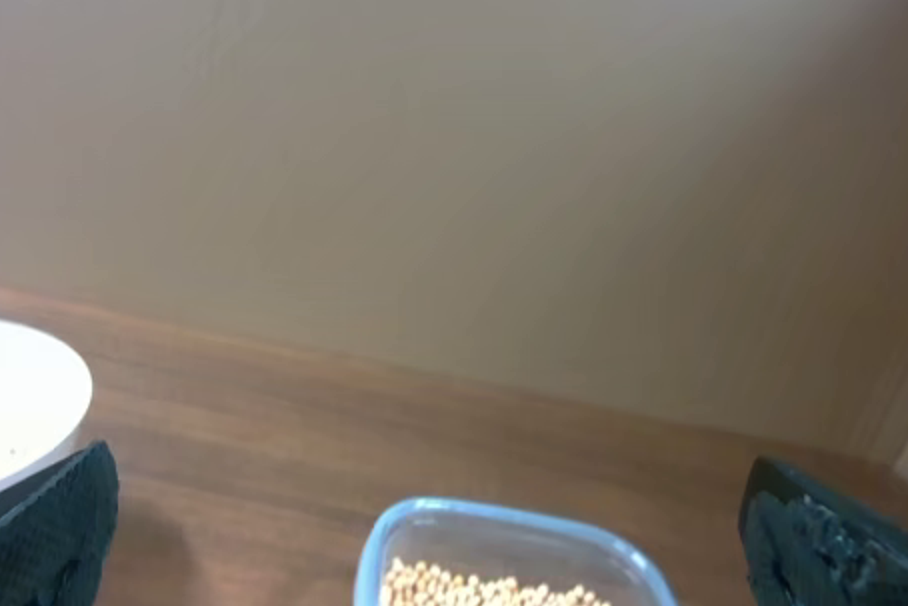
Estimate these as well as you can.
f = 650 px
The approach depth from the fingertips to the bowl at x=489, y=541 is about 0.19m.
You point straight at the bowl at x=489, y=541 after moving 0.03m right and 0.23m down.
